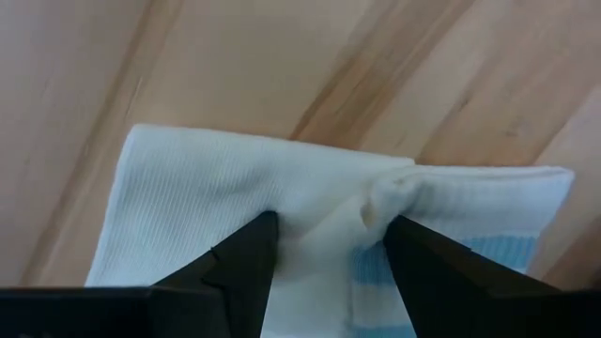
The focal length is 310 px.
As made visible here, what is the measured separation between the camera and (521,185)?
10.9 cm

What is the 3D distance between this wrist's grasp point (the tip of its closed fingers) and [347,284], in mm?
24

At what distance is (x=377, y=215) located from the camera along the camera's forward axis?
10.4cm

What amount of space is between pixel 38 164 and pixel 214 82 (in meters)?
0.064

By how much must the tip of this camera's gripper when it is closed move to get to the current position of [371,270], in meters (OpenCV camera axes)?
(0.015, 0.018, 0.003)

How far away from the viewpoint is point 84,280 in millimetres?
115

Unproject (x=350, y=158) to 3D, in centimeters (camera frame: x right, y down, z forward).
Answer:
(1.6, -0.5, 10.3)

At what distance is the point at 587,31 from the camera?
99 mm

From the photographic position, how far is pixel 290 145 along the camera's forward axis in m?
0.101

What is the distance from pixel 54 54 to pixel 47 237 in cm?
6.3

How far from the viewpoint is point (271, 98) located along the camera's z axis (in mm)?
97

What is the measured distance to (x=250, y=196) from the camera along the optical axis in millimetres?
103

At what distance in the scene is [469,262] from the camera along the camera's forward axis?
6.9cm

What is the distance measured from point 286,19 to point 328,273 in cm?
8.7

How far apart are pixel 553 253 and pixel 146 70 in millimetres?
175

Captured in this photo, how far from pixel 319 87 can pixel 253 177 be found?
0.037m

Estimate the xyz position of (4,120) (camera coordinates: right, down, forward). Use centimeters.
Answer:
(-9.1, -1.6, 9.2)

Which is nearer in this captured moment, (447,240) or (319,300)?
(447,240)

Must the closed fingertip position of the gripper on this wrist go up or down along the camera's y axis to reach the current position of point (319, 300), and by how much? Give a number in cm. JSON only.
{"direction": "down", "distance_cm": 3.0}

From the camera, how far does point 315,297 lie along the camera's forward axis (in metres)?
0.114

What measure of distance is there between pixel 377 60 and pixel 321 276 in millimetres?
77

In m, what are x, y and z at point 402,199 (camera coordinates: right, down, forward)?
(0.034, 0.009, 0.103)

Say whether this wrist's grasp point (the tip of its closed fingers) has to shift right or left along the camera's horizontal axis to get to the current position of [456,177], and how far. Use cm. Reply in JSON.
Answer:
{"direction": "right", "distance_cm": 4.4}
